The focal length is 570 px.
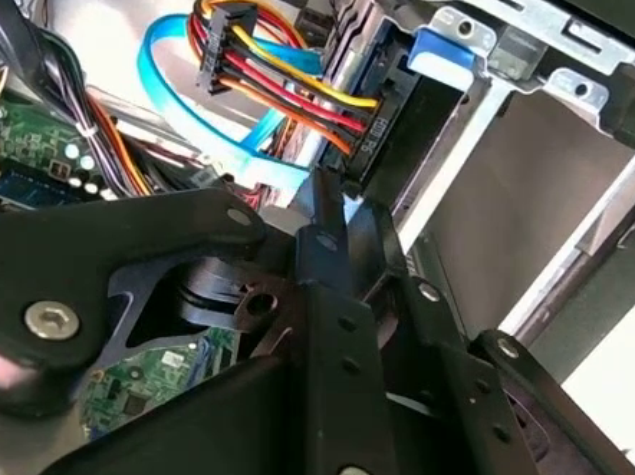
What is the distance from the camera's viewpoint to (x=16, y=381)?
0.211 ft

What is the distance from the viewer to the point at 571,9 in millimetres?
132

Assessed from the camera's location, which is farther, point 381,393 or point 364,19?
point 364,19

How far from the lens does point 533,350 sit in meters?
0.175

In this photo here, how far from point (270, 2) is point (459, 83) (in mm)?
175

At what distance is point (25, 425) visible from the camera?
6.7 centimetres

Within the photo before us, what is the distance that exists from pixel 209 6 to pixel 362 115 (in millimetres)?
53

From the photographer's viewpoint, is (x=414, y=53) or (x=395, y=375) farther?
(x=414, y=53)

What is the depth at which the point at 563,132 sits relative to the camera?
0.739 ft

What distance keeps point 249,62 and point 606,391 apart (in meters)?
0.383

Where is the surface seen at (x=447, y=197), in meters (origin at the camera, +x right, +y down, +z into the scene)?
(0.074, -0.023, 0.326)

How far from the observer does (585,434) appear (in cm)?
10.0

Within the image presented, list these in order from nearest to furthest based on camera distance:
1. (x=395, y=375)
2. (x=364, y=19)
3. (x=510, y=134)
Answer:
(x=395, y=375)
(x=364, y=19)
(x=510, y=134)

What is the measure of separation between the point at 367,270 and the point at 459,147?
53 mm

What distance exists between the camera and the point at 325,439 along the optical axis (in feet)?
0.226

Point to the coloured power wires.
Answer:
(276,75)

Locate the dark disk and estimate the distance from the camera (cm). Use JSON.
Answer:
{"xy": [404, 127], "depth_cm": 16.4}

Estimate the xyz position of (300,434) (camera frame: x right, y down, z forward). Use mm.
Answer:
(-2, 25, 71)

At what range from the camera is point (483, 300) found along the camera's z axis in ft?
0.793
